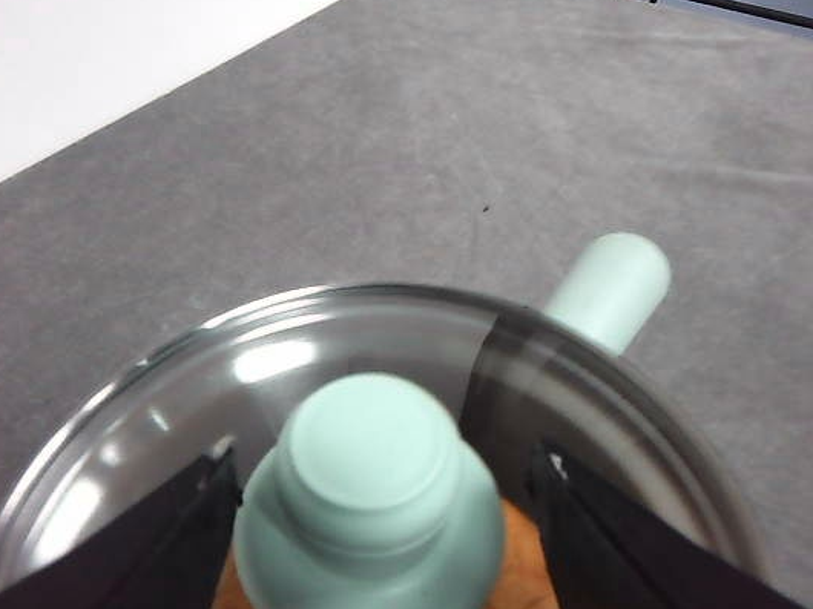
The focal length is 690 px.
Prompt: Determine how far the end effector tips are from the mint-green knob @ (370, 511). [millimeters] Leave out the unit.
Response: 18

